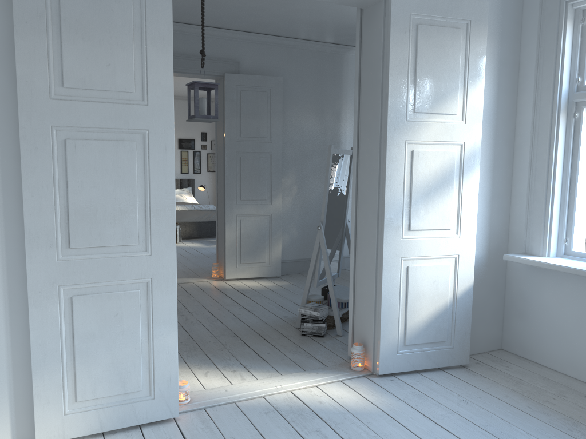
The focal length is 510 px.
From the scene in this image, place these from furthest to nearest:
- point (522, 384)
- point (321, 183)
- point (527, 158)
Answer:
point (321, 183), point (527, 158), point (522, 384)

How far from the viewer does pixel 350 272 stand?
3.46 m

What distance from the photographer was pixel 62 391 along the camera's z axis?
237 cm

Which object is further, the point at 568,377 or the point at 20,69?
the point at 568,377

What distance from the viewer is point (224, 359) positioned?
11.4 feet

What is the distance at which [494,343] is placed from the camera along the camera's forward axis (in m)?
3.73

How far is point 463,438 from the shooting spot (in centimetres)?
250

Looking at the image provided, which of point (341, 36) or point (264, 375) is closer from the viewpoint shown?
point (264, 375)

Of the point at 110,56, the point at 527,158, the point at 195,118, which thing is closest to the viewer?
the point at 110,56

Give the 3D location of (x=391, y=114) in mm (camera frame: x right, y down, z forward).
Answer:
(587, -684, 3018)

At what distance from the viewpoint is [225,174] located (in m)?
5.75

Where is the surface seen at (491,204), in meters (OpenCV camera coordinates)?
(1.39, -0.17, 3.55)

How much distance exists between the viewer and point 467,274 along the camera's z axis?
3.31 metres

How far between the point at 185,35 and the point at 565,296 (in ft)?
14.5

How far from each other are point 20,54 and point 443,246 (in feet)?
8.27

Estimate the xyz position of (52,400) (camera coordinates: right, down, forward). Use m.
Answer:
(-1.12, 0.80, 2.36)

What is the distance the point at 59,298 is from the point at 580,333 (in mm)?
3031

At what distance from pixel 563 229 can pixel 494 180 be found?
1.80ft

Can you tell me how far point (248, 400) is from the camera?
2887mm

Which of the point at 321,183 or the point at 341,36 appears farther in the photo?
the point at 321,183

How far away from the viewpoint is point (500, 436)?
2518mm

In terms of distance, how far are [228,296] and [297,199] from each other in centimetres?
166

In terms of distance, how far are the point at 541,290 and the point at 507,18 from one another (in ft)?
6.07
